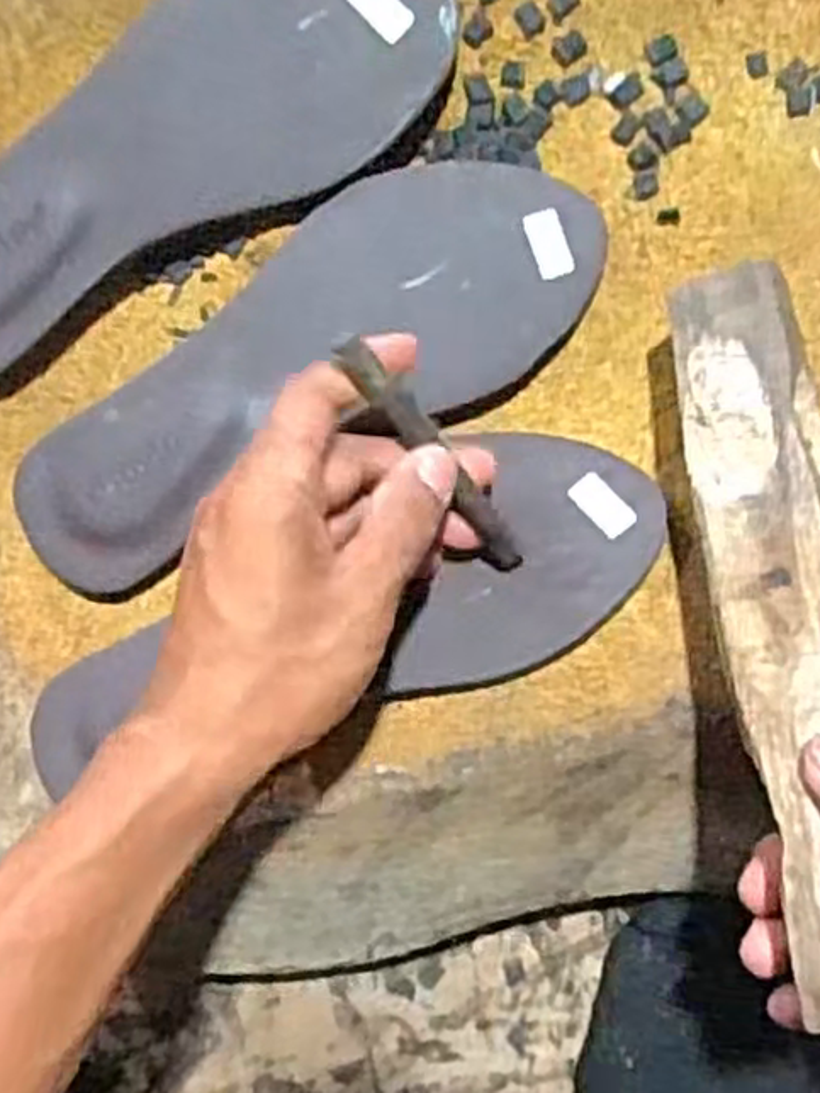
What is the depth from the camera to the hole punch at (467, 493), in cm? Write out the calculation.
Edges: (344, 340), (518, 566)
Physical size parallel to the image plane ≈ 9.8 cm
Size in pixels = √((518 − 344)² + (566 − 340)²) = 285 px
Focal length ≈ 1120 px
Depth = focal length × physical size ÷ size in pixels = 1120 × 9.8 ÷ 285 = 38.5 cm
